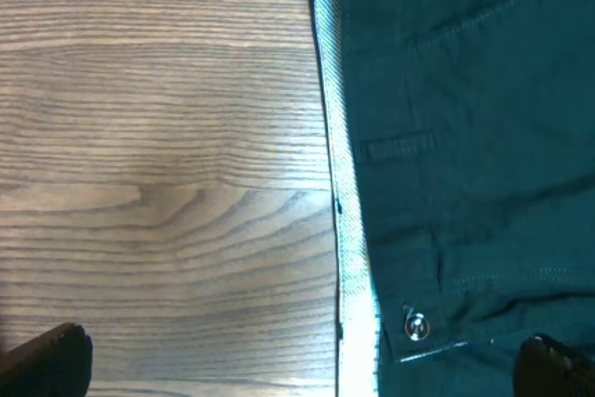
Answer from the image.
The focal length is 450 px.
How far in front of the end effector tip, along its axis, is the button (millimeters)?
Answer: About 145 millimetres.
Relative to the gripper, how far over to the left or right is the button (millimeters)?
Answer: Right 70 millimetres.
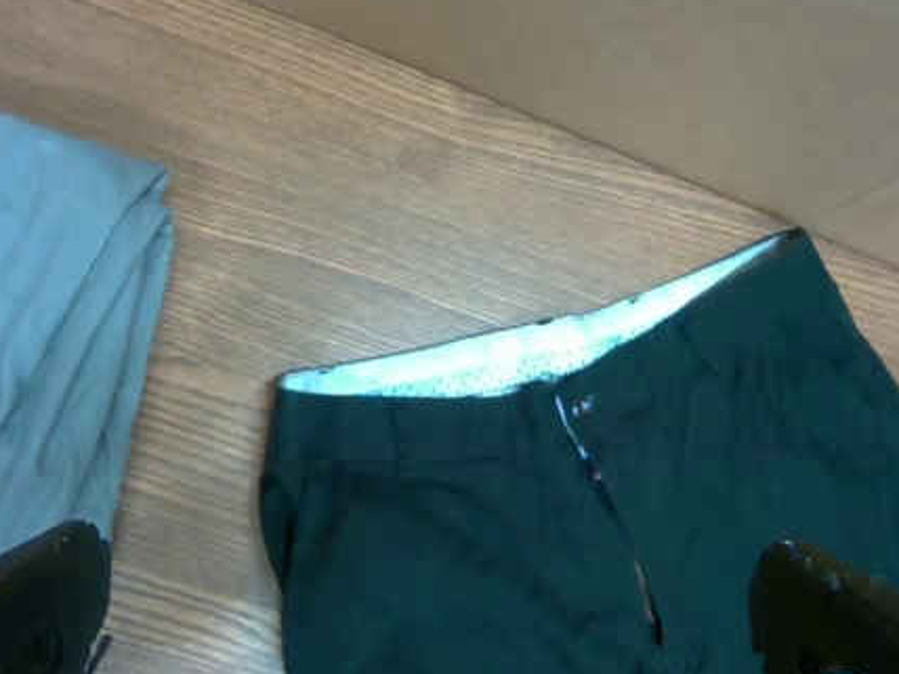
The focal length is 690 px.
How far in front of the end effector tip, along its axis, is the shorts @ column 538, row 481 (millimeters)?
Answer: About 284 millimetres.
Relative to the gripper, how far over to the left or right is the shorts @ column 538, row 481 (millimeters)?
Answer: Right 68 millimetres.
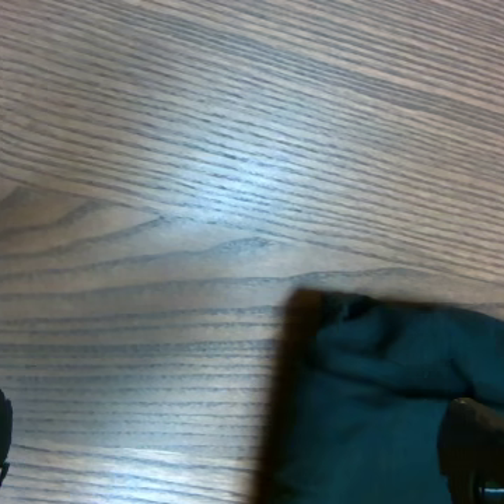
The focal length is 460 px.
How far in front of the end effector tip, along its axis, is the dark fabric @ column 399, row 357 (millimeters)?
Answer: About 114 millimetres.
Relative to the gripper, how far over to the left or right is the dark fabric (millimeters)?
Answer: Right 88 millimetres.
